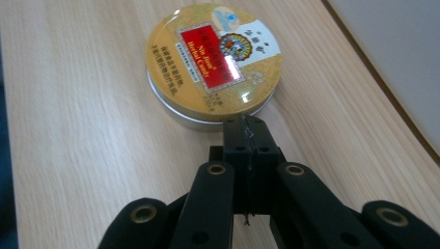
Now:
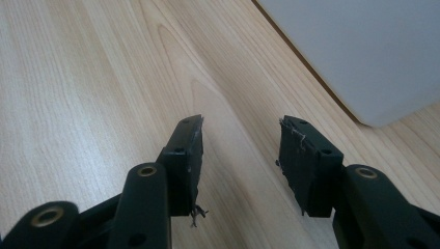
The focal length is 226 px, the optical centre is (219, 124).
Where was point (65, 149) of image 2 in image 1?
[97, 161]
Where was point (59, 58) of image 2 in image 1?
[97, 49]
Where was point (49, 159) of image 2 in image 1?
[78, 170]
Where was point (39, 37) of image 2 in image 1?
[77, 22]
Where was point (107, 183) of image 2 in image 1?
hidden
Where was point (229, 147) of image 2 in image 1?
hidden
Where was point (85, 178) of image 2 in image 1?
[116, 199]
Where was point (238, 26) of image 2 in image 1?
[302, 28]
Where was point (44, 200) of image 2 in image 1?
[69, 220]
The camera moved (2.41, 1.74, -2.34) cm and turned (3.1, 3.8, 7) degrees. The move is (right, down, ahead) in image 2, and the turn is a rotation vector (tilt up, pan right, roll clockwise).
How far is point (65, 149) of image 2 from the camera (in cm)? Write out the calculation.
Same point in image 1: (97, 161)
Lens distortion: small
Corrected for the turn = (97, 161) rotated by (-3.1, -3.8, -7) degrees = (82, 192)
Disparity in y = 192 - 149 = 43 px
Pixels from centre = 192 - 124 = 68 px
Depth = (focal length · move down - pixels from centre · move ahead) / disparity = (226 · 1.74 - 68 · (-2.34)) / 43 = (393.24 - (-159.12)) / 43 = 552.36 / 43 = 12.8 cm
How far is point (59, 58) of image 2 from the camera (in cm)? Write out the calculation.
Same point in image 1: (97, 49)
Lens distortion: small
Corrected for the turn = (97, 49) rotated by (-3.1, -3.8, -7) degrees = (71, 76)
Disparity in y = 76 - 58 = 18 px
Pixels from centre = 76 - 124 = -48 px
Depth = (focal length · move down - pixels from centre · move ahead) / disparity = (226 · 1.74 - (-48) · (-2.34)) / 18 = (393.24 - 112.32) / 18 = 280.92 / 18 = 15.6 cm
